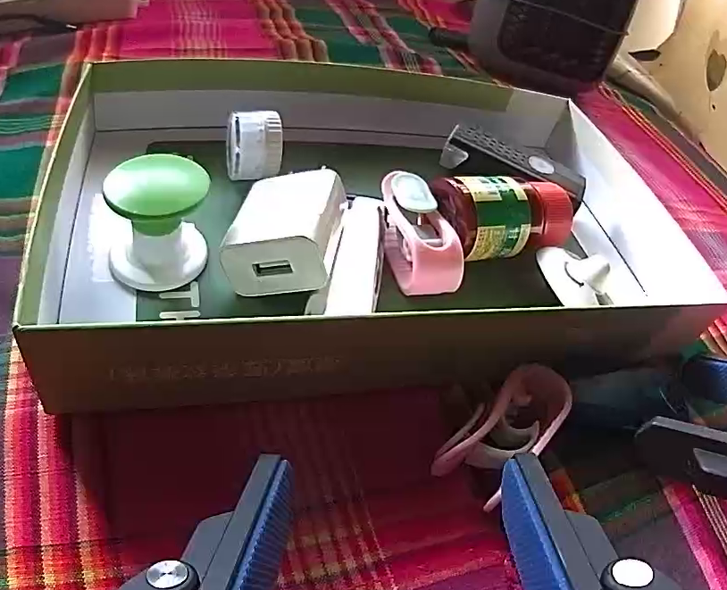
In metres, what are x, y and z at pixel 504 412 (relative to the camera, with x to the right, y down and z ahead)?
(0.041, 0.034, 0.155)

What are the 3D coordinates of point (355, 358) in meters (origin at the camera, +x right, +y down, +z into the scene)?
(-0.002, 0.017, 0.143)

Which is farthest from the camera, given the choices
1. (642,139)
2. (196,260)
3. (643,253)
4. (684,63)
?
(684,63)

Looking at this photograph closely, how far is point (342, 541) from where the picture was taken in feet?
0.42

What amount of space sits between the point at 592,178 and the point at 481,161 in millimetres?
70

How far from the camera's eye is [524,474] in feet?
0.34

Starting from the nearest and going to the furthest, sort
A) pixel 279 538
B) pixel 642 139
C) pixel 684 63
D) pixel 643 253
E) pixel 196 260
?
1. pixel 279 538
2. pixel 196 260
3. pixel 643 253
4. pixel 642 139
5. pixel 684 63

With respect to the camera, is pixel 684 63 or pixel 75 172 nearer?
pixel 75 172

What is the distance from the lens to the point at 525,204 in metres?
0.20

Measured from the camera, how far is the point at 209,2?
36.6 cm

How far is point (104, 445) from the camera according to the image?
0.427ft

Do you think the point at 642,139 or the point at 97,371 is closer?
the point at 97,371

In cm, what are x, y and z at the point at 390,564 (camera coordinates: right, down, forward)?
(0.6, 6.8, 12.7)

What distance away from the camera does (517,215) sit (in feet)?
0.64

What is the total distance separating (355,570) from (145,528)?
2.10 inches

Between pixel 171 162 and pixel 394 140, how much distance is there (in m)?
0.13

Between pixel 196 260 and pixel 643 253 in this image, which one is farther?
pixel 643 253

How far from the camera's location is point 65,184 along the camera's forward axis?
165 mm

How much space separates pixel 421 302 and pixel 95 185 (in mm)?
134

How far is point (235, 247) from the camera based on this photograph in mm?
159

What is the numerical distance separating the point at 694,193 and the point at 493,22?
18.7 cm

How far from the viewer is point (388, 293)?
18.9cm

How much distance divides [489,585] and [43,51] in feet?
1.13
